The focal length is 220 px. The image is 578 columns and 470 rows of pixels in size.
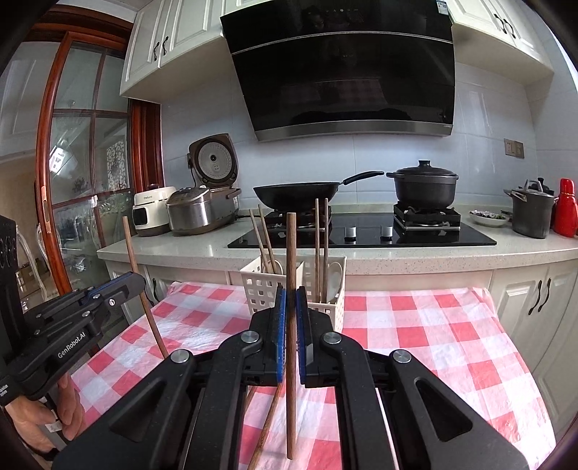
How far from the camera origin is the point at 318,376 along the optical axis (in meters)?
0.062

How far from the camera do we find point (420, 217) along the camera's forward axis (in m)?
0.619

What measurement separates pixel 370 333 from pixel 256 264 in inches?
9.56

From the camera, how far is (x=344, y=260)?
1.127 ft

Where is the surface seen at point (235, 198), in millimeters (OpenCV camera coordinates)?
(-256, -188, 1008)

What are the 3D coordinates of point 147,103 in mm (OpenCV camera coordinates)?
(-973, -921, 1081)

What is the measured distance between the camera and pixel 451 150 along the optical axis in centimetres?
82.6

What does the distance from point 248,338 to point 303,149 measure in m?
1.059

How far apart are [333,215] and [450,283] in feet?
1.953

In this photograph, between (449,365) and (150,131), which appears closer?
(449,365)

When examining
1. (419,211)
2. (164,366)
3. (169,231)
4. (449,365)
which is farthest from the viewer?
(169,231)

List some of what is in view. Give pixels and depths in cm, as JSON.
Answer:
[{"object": "white basket", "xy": [260, 286], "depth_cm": 32.8}]

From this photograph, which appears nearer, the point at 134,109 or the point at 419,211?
the point at 419,211

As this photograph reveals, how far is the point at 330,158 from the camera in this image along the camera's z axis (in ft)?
3.290

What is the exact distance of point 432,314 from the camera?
37.8cm

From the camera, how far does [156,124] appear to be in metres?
1.149

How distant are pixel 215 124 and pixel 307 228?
852 millimetres

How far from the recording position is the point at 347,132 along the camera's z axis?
2.865 ft
